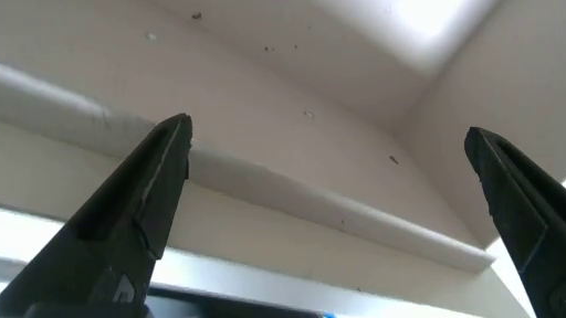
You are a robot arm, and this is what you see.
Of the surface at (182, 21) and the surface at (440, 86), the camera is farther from the surface at (440, 86).
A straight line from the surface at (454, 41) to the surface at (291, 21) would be 13.0 cm long.
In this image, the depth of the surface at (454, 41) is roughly 26.7 cm.
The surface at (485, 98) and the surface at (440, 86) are 4.2 cm apart.
